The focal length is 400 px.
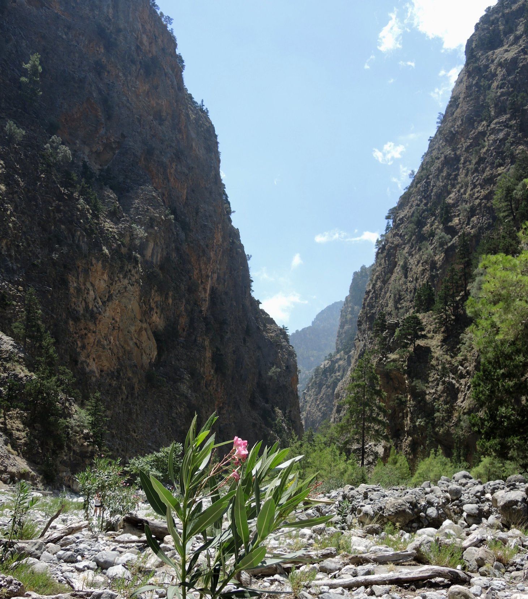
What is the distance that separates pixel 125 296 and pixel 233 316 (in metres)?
26.4

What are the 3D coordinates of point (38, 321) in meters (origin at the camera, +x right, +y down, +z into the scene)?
(-13.02, 1.29, 22.78)

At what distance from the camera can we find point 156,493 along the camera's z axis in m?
2.10

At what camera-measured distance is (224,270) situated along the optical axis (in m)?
58.7

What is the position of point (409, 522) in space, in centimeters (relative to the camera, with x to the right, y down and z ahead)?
(254, 390, 692)

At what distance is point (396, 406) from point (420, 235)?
25.9 m

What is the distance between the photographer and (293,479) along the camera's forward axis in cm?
231

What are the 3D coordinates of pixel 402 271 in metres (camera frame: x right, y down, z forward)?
(18.07, -3.64, 51.72)

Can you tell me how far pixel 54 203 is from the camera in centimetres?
2889

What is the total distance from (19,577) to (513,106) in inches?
2227

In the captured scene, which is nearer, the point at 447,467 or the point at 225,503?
the point at 225,503

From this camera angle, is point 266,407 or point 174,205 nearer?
point 174,205

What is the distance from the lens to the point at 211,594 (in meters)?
1.93

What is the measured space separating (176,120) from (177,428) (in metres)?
38.6

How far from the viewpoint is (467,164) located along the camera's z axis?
47.6 m

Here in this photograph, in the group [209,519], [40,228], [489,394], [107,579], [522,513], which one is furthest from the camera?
[40,228]

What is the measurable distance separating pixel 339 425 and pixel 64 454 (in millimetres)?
16238

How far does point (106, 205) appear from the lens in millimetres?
34188

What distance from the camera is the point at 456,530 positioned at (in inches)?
226

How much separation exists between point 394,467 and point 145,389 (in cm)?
2299

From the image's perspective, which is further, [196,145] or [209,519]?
[196,145]

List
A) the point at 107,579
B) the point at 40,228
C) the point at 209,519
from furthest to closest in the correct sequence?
the point at 40,228 → the point at 107,579 → the point at 209,519

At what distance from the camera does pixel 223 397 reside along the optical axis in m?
48.9
